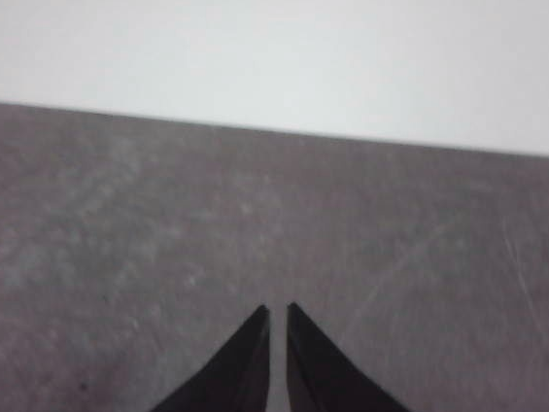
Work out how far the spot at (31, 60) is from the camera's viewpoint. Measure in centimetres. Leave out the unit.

70.4

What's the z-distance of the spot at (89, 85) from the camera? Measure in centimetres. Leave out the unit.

71.7

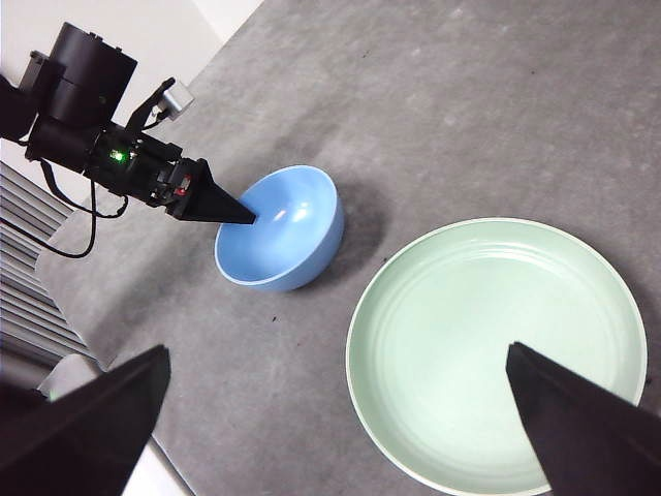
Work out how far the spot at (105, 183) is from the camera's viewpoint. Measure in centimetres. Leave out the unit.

40.6

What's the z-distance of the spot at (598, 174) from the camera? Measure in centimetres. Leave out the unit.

37.6

